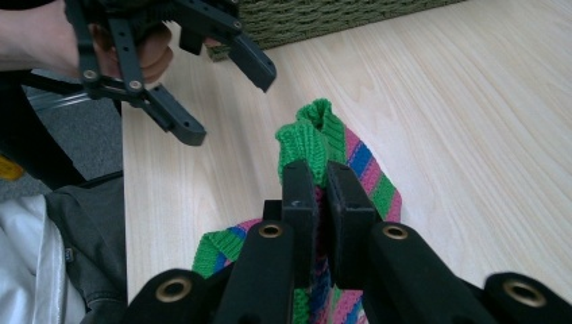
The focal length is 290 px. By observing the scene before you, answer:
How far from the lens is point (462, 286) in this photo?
52 mm

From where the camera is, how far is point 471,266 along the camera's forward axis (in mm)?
215

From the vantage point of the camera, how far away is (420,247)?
63 millimetres

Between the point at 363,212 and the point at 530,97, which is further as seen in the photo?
the point at 530,97

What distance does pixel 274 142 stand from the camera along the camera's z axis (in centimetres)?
28.1

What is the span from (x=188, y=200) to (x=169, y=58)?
0.121 meters

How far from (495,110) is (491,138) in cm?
3.4

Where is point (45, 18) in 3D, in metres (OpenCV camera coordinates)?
(-0.169, -0.101, 0.204)

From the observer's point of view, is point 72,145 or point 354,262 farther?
point 72,145

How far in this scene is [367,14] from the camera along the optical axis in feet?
1.106

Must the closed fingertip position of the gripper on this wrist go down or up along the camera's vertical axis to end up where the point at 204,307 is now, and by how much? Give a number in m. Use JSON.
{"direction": "down", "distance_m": 0.020}

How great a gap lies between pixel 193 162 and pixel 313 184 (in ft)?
0.691

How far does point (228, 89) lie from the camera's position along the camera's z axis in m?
0.317

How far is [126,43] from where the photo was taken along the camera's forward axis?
17.9 centimetres

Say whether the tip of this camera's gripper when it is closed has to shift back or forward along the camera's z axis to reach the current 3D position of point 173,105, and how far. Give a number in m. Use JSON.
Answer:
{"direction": "forward", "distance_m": 0.062}

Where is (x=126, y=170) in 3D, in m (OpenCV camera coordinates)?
(-0.152, 0.008, 0.278)

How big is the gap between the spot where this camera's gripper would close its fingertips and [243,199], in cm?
15.2

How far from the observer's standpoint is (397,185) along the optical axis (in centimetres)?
25.0

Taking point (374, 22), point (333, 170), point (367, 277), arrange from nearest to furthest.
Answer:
point (367, 277) < point (333, 170) < point (374, 22)

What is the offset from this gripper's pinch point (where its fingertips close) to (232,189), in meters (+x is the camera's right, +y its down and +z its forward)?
(-0.056, 0.018, 0.147)

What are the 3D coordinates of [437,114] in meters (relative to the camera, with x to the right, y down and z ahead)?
(0.146, -0.046, 0.281)

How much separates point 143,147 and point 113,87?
0.423ft

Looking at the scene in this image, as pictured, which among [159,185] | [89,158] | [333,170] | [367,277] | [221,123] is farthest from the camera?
[89,158]

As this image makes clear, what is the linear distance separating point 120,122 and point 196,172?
1.023 meters

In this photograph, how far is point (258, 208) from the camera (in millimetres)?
249

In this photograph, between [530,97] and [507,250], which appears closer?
[507,250]

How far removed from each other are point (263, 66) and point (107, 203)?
0.925 feet
